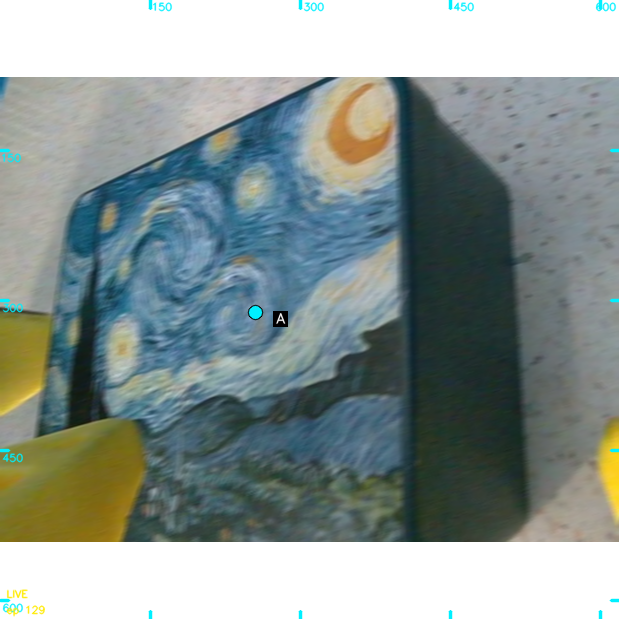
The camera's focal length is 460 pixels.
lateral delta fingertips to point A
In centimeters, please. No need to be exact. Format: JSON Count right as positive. {"right_cm": -3}
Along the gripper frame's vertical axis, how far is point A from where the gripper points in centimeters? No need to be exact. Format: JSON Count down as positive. {"down_cm": -1}
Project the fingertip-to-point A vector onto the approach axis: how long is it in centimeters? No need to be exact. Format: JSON {"result_cm": 3}
